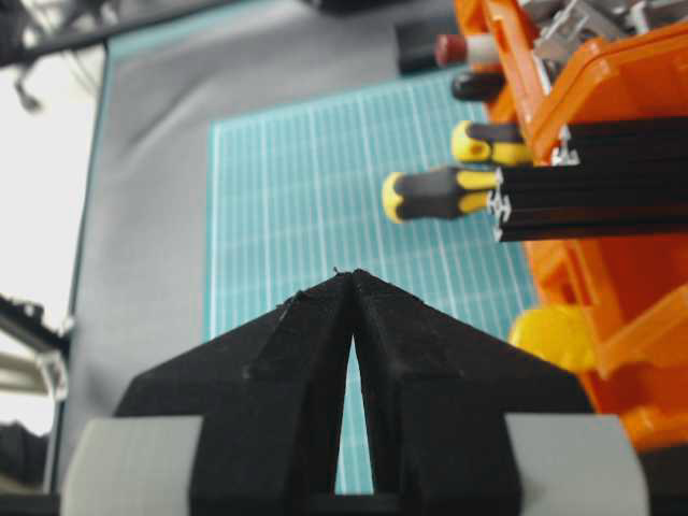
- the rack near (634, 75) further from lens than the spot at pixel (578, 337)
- Nope.
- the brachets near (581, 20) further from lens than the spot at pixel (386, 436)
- Yep.
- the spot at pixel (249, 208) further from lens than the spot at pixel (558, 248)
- Yep.
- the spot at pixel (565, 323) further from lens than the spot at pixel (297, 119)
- Nope.
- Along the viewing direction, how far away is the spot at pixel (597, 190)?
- Approximately 9 in.
